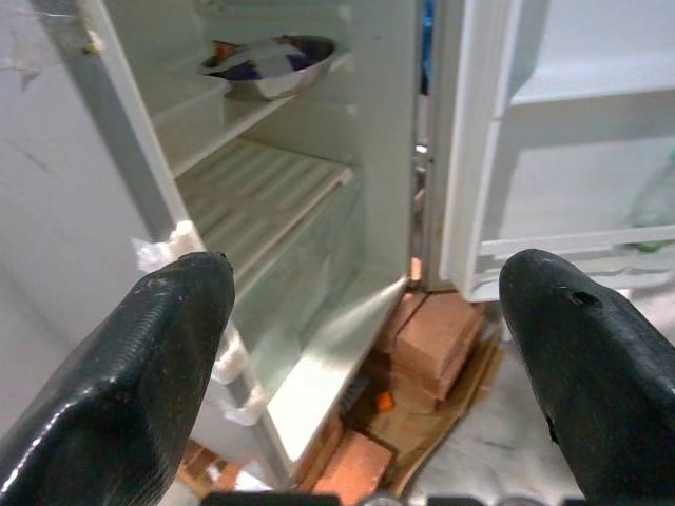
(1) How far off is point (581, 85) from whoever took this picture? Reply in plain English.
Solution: 49.5 cm, roughly.
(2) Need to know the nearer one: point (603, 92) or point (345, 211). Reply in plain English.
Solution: Point (603, 92) is closer.
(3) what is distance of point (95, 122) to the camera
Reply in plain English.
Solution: Close to 21.4 cm.
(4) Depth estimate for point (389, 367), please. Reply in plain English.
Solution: 89.2 cm from the camera.
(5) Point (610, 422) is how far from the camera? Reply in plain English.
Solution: Estimated at 6.5 cm.
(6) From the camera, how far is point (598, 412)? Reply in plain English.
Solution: Point (598, 412) sits about 6.7 cm away.
